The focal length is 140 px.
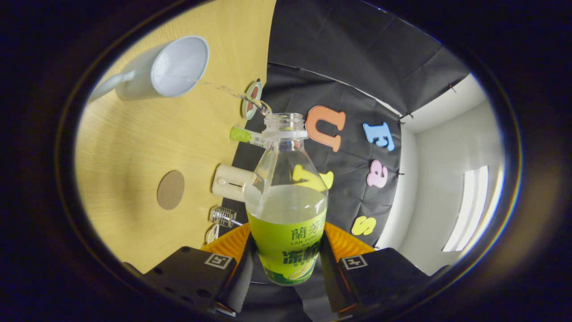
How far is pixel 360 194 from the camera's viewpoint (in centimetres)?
95.5

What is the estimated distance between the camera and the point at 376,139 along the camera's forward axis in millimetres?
1007

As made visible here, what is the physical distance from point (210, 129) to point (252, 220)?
18.15 inches

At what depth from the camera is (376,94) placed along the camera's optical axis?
0.932m

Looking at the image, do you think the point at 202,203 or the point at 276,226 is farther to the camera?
the point at 202,203

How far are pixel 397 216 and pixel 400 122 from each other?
3.637 feet

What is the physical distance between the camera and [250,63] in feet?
1.525

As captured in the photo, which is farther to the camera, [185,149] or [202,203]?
[202,203]

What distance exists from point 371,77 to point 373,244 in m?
1.676

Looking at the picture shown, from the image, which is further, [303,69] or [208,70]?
[303,69]

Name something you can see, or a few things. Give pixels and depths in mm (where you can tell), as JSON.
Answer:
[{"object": "bright window", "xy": [468, 205]}, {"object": "clear bottle", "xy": [287, 201]}, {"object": "cream box", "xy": [232, 182], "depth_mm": 487}, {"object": "round brown coaster", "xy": [170, 190], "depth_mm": 268}, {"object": "wooden table", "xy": [133, 147]}, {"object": "white cup", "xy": [171, 68]}]

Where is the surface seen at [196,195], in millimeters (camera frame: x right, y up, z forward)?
(-358, -138, 457)

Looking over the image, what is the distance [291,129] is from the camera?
0.318ft

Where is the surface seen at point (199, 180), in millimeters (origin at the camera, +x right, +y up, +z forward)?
(-341, -71, 465)

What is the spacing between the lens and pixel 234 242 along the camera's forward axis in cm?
9.7

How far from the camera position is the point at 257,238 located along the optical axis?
10.0 centimetres

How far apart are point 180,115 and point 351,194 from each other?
1.048 meters

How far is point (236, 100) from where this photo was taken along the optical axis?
0.563m
